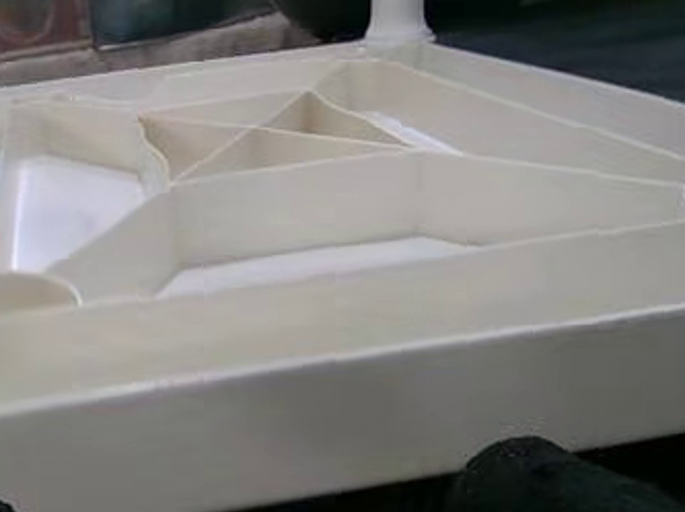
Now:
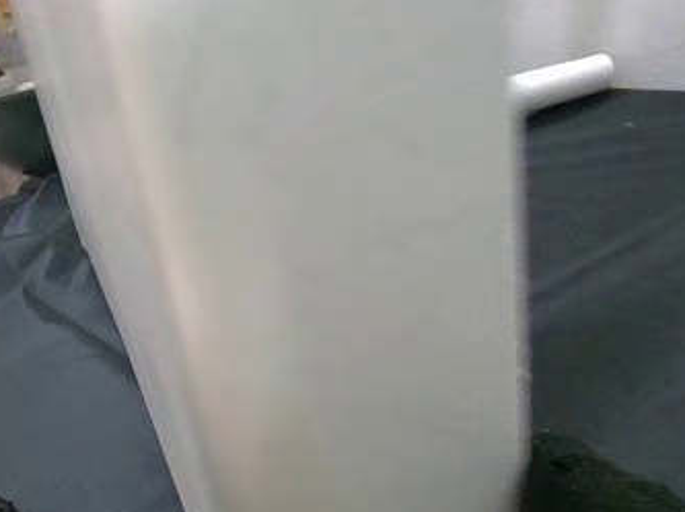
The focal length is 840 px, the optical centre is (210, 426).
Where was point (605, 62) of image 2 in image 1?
out of view
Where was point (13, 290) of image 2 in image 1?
hidden
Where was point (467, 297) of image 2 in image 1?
out of view
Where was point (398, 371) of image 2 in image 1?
out of view
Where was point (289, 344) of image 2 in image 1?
out of view
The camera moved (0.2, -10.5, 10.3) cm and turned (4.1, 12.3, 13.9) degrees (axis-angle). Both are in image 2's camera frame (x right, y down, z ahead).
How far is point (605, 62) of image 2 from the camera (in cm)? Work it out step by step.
Same point in image 1: out of view, so can't triangulate
Depth by eye ≈ 58.6 cm
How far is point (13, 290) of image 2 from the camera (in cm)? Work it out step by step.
Same point in image 1: hidden, so can't triangulate
Depth by eye ≈ 50.5 cm
